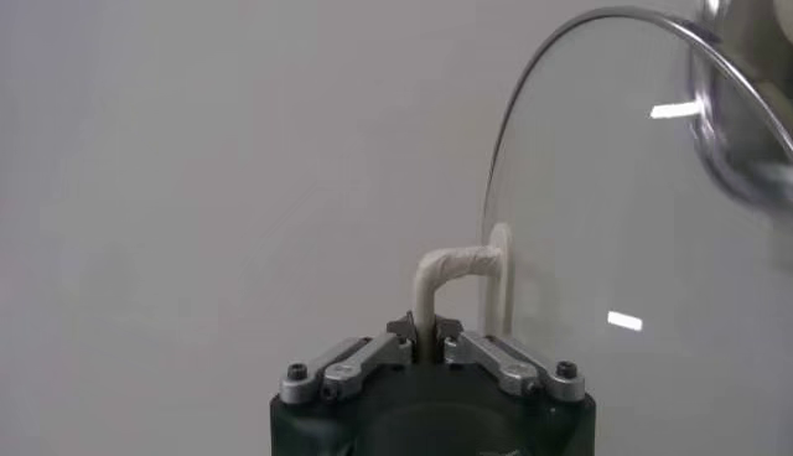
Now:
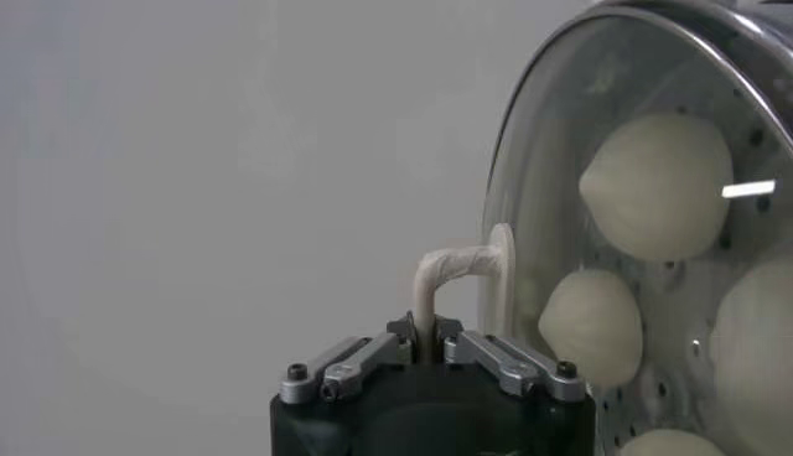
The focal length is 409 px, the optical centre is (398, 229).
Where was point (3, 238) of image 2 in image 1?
[237, 36]
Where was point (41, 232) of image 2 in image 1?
[263, 32]
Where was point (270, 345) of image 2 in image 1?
[442, 139]
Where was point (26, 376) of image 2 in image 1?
[247, 146]
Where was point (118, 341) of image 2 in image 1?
[314, 125]
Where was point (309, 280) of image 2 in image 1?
[484, 81]
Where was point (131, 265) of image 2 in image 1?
[330, 62]
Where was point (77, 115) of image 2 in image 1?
out of view
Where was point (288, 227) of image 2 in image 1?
[469, 31]
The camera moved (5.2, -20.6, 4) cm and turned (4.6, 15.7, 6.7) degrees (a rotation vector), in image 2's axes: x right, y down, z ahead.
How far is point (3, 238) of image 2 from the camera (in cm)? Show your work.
Match in image 1: (237, 36)
Lens distortion: small
Without the rotation = (237, 36) rotated by (-4.6, -15.7, -6.7) degrees = (73, 75)
Parallax in y = 75 − 238 = -163 px
Pixels from centre = 75 − 229 = -154 px
Depth = (focal length × move down − pixels from centre × move ahead) ÷ parallax = (409 × (-20.6) − (-154) × 4) ÷ (-163) = (-8425.4 − (-616)) ÷ (-163) = -7809.4 ÷ (-163) = 47.9 cm
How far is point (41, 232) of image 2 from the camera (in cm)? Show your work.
Match in image 1: (263, 32)
Lens distortion: small
Without the rotation = (263, 32) rotated by (-4.6, -15.7, -6.7) degrees = (106, 71)
Parallax in y = 71 − 232 = -161 px
Pixels from centre = 71 − 229 = -158 px
Depth = (focal length × move down − pixels from centre × move ahead) ÷ parallax = (409 × (-20.6) − (-158) × 4) ÷ (-161) = (-8425.4 − (-632)) ÷ (-161) = -7793.4 ÷ (-161) = 48.4 cm
